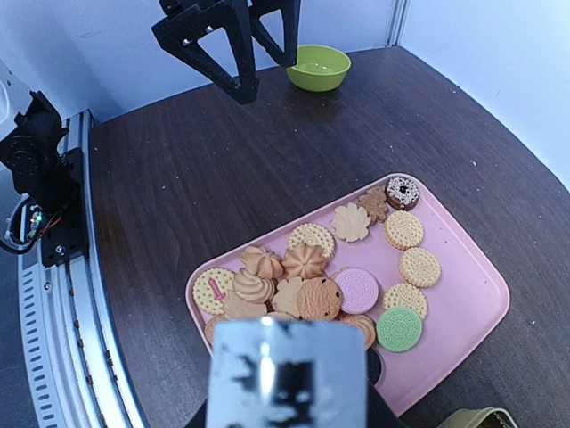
Would at least one of these be false in the camera view: 'the tan cookie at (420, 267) is right of the gripper', 'the gripper is left of the tan cookie'? Return JSON.
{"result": "no"}
Want the pink tray at (468, 300) closer to the image centre? Push it from which side, right or left? Return JSON.
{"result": "right"}
After giving the photo a quarter turn to the right, is the gripper above or below the tan cookie? Return JSON.
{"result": "above"}
